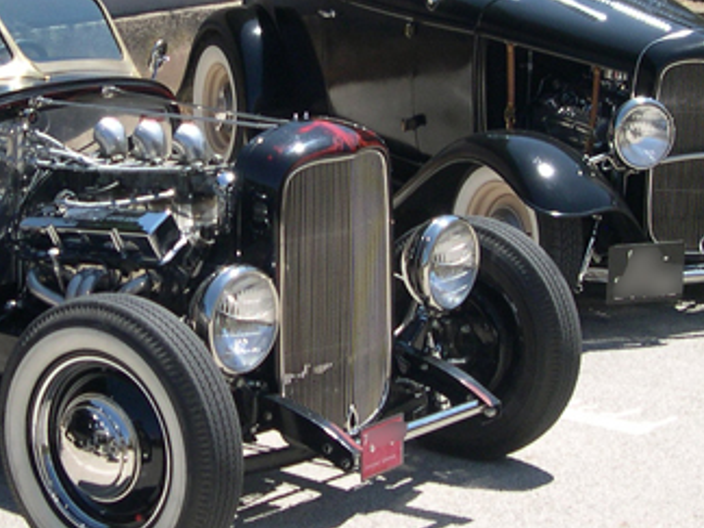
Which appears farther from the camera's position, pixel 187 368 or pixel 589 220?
pixel 589 220

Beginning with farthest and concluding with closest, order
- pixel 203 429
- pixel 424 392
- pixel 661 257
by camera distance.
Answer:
pixel 661 257 → pixel 424 392 → pixel 203 429

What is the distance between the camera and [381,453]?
4381 millimetres

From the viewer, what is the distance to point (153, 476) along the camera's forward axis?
13.4 ft

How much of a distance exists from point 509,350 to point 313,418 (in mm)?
949

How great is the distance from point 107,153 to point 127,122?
1.46 feet

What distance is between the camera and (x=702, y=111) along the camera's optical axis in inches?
270

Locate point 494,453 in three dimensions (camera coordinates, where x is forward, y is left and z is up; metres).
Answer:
(5.15, -0.45, -0.60)

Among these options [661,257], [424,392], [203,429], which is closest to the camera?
[203,429]

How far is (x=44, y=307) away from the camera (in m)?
4.85

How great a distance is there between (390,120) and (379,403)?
10.8 feet

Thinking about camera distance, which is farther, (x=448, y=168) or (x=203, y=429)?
(x=448, y=168)

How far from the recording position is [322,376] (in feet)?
15.1

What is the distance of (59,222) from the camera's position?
15.7ft

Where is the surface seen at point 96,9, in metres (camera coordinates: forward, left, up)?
(5.80, 0.93, 0.92)

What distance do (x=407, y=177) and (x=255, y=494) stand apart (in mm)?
3186

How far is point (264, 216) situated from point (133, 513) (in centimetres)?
89

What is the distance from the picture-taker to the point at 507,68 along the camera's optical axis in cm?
723

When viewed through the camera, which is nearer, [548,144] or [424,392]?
[424,392]

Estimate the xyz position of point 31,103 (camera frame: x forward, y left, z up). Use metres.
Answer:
(4.98, 1.00, 0.51)

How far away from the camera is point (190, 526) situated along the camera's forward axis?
3.95 m

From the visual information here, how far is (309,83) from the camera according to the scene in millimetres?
8458

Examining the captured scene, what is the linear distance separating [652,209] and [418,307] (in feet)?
6.71
